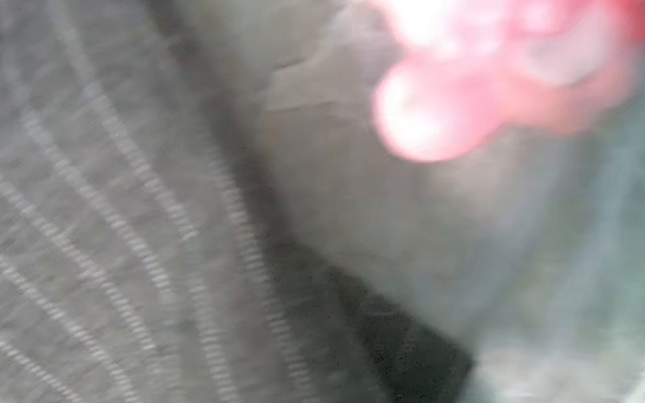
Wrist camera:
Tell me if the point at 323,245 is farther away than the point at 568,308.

Yep

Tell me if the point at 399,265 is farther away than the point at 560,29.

Yep

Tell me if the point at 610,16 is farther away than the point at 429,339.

Nope

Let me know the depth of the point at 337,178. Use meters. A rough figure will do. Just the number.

0.12

